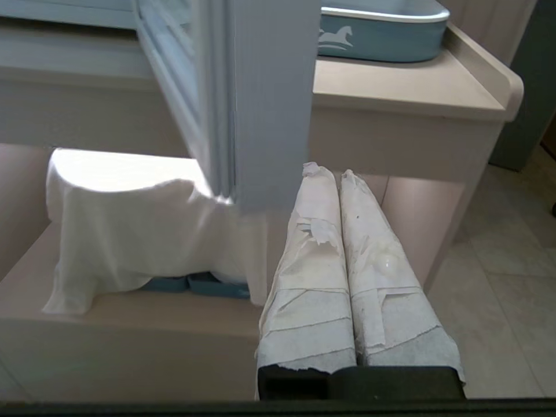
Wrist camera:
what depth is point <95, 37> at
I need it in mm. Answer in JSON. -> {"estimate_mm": 498}
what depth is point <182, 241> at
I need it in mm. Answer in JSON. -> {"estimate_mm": 706}
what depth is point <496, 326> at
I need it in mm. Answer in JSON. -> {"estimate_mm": 1216}
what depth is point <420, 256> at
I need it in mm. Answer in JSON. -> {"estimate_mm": 618}
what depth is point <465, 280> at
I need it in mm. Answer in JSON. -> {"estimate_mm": 1353}
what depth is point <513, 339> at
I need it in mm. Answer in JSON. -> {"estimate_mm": 1178}
